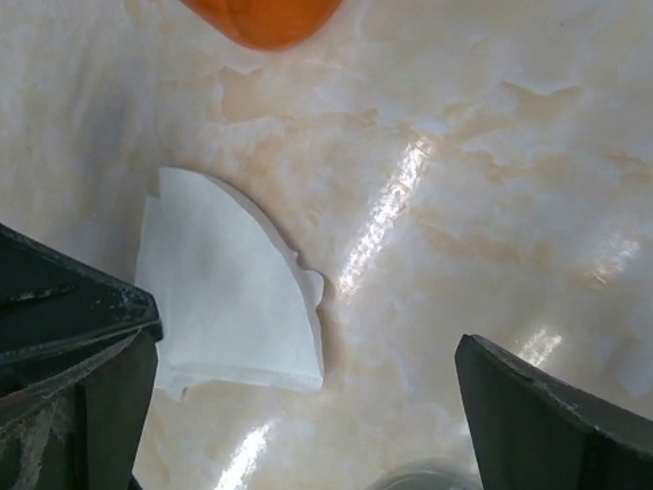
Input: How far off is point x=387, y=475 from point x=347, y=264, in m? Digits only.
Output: 0.096
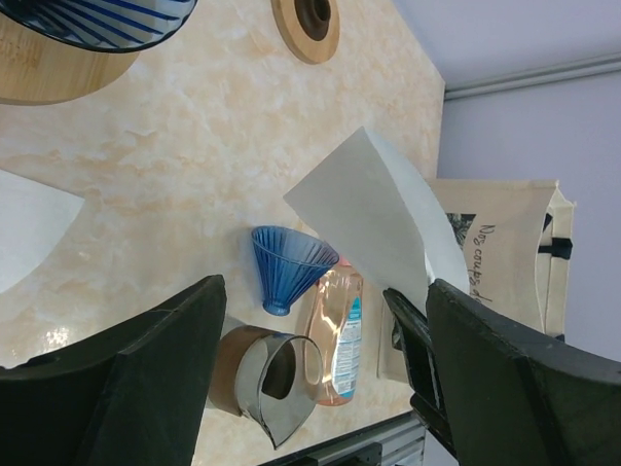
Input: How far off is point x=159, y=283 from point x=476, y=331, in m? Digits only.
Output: 0.307
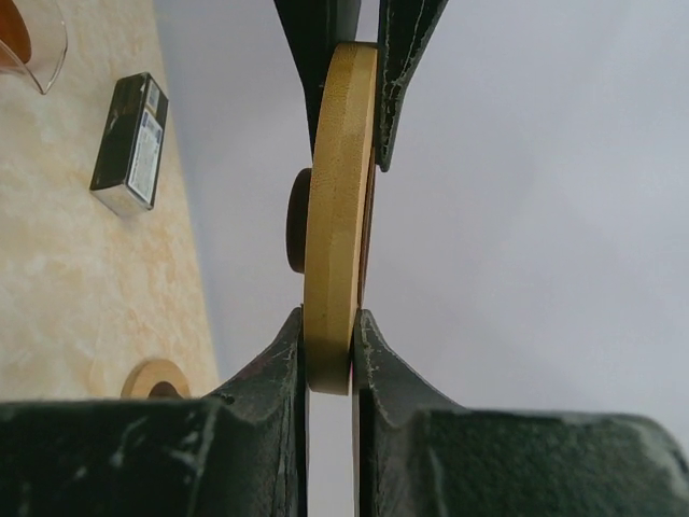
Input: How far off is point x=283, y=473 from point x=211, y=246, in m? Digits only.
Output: 0.635
